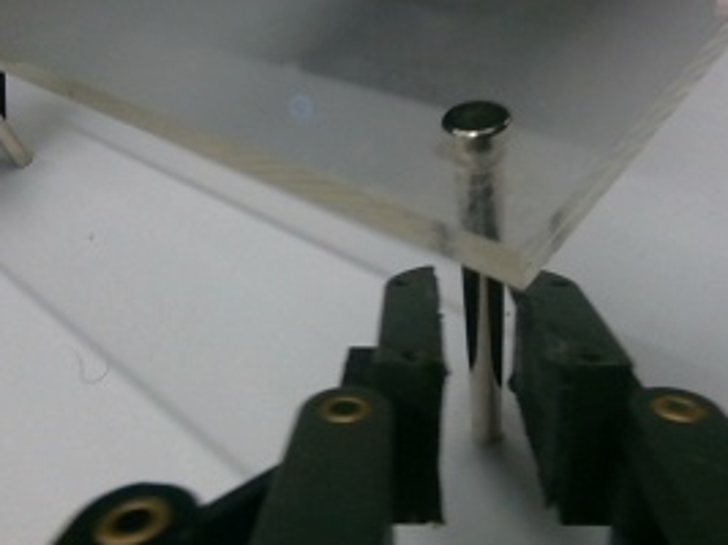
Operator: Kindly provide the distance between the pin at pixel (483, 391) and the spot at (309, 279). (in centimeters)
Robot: approx. 7.5 cm
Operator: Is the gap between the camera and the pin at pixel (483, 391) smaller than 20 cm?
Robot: yes
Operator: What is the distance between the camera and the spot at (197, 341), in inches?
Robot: approx. 6.0 in
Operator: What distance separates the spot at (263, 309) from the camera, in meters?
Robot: approx. 0.153 m
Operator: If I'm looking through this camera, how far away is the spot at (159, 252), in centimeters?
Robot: approx. 18.0 cm
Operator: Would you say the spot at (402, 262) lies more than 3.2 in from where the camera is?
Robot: yes
